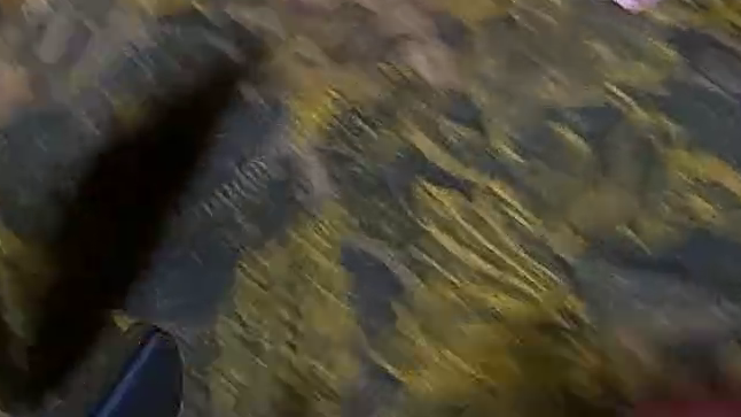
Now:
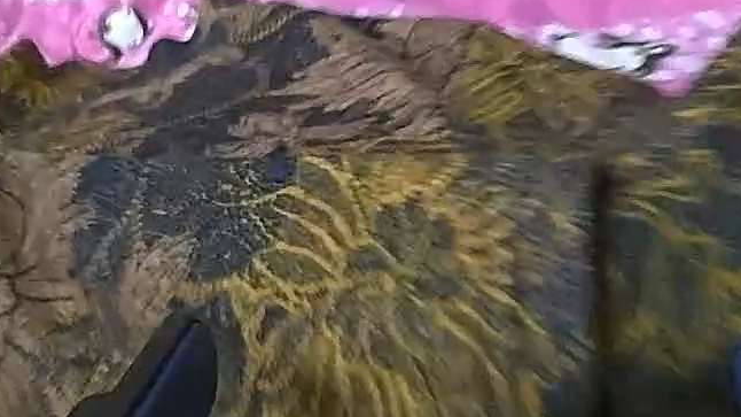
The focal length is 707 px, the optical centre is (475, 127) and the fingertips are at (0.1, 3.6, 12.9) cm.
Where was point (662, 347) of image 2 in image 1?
[623, 218]
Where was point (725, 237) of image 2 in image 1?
[685, 123]
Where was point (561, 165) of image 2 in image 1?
[533, 55]
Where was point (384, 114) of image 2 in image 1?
[362, 7]
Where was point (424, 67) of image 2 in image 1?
out of view
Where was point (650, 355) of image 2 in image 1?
[613, 224]
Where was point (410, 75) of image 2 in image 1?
out of view
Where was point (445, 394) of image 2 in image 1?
[420, 247]
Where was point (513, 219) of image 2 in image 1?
[486, 102]
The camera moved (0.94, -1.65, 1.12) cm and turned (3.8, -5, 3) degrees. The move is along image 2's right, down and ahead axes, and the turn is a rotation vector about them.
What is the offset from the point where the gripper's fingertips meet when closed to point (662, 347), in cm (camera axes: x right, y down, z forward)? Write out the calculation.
In image 1: (623, 218)
Lens distortion: too large to triangulate
Depth by eye ≈ 13.6 cm
Right of the camera ≈ 3.8 cm
Down from the camera ≈ 4.5 cm
From the fingertips = (right, down, depth) - fingertips = (3.8, 4.5, 13.6) - (0.1, 3.6, 12.9) = (3.7, 0.9, 0.7) cm
Between the fingers? maybe
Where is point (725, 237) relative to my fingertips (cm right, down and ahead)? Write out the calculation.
In image 1: (685, 123)
Lens distortion: too large to triangulate
Depth by eye ≈ 14.2 cm
Right of the camera ≈ 5.3 cm
Down from the camera ≈ 2.3 cm
From the fingertips = (right, down, depth) - fingertips = (5.3, 2.3, 14.2) - (0.1, 3.6, 12.9) = (5.2, -1.3, 1.3) cm
Between the fingers? no
